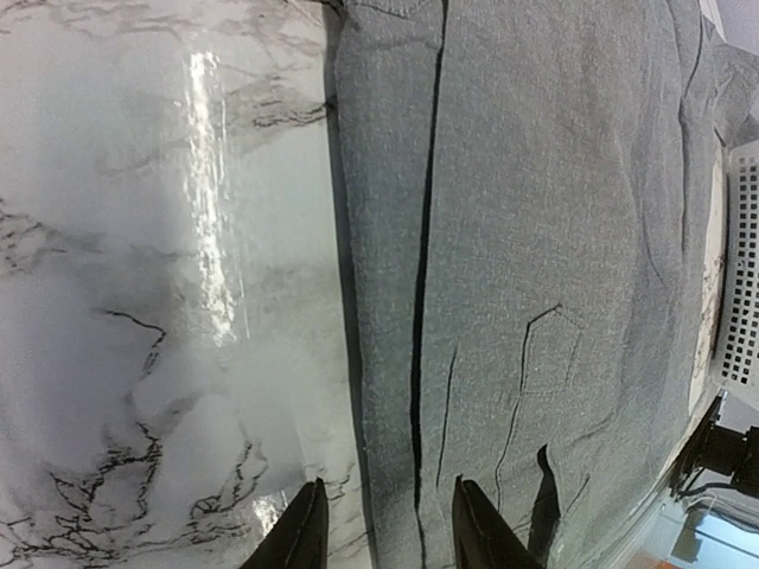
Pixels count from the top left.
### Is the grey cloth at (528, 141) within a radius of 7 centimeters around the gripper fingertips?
no

